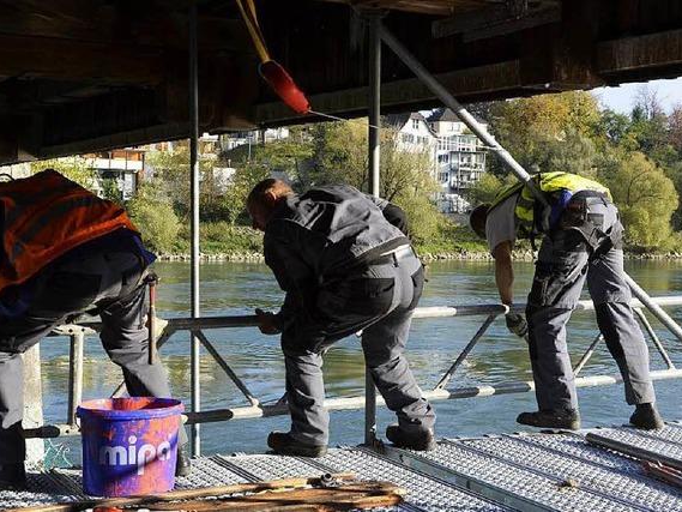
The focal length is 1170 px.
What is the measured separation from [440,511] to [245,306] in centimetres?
2825

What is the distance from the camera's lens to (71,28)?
7200 millimetres

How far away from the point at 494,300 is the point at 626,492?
3004 centimetres

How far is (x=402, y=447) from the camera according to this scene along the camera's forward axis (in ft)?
18.3

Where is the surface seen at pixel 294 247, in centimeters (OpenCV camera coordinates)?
(-20, -4, 500)

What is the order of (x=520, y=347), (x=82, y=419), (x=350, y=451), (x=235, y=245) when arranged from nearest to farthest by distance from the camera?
1. (x=82, y=419)
2. (x=350, y=451)
3. (x=520, y=347)
4. (x=235, y=245)

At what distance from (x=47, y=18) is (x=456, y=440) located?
11.5 ft

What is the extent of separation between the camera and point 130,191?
236ft

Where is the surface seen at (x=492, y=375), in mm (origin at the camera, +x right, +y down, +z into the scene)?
(3365, 2671, 26139)

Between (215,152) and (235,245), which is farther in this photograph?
(215,152)

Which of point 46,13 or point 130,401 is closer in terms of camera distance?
point 130,401

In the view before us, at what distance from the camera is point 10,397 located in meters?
4.76

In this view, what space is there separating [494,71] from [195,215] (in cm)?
180

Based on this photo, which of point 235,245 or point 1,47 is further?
point 235,245

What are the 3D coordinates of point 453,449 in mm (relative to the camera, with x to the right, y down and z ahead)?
(537, 919, 5590)

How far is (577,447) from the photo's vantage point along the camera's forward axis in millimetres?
5679

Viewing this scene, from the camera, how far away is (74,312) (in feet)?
15.3

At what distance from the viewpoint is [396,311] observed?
5328 millimetres

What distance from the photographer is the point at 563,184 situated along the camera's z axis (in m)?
6.01

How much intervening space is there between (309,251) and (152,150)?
2924 inches

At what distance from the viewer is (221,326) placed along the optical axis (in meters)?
5.50

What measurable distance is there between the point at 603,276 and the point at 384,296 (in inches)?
66.5

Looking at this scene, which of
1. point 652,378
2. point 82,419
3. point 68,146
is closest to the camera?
point 82,419
